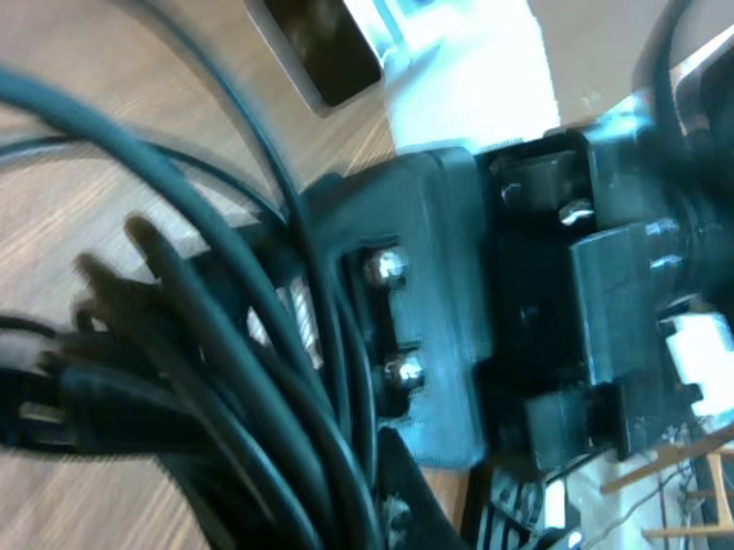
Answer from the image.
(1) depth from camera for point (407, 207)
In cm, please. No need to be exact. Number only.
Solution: 10
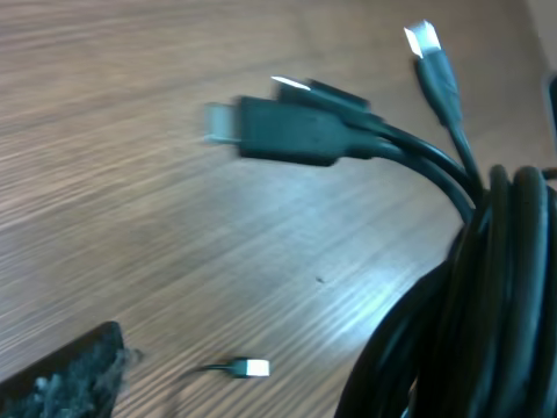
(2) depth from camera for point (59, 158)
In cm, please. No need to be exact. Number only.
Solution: 24
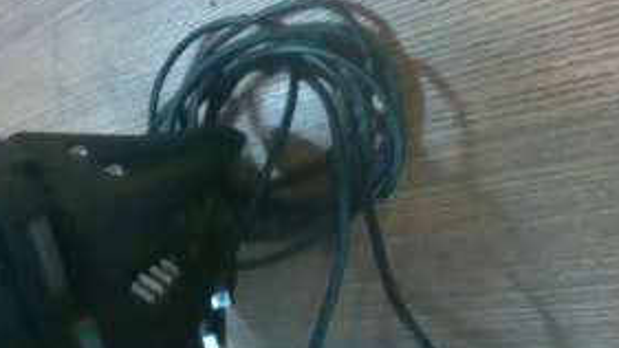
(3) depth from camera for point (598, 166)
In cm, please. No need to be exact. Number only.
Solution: 21
